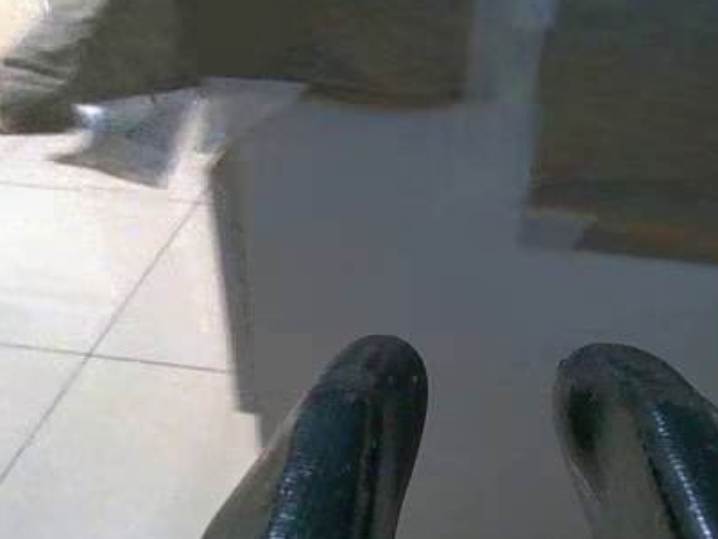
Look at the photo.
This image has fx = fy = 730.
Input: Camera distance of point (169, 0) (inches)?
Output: 16.5in
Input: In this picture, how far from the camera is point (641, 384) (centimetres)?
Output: 7.8cm
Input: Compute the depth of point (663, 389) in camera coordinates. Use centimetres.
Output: 7.6cm
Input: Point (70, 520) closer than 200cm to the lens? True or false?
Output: True
